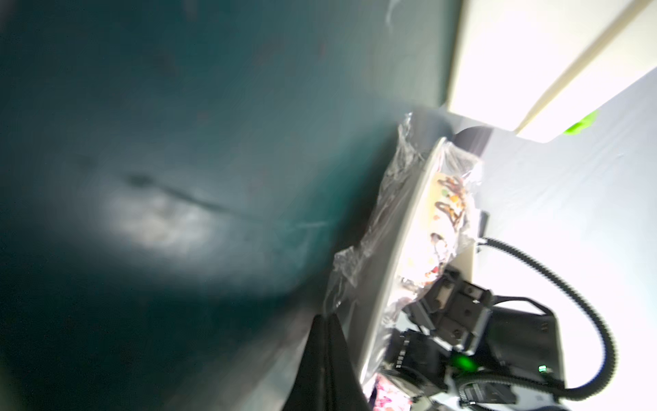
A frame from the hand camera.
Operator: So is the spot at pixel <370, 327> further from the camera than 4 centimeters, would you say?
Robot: Yes
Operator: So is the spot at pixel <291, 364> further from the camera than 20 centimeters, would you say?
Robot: No
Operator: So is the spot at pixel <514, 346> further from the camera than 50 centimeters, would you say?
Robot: No
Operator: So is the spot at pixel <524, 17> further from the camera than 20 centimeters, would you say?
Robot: No
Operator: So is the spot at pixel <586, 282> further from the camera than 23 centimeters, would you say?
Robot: Yes
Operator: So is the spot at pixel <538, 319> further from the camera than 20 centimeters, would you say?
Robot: Yes
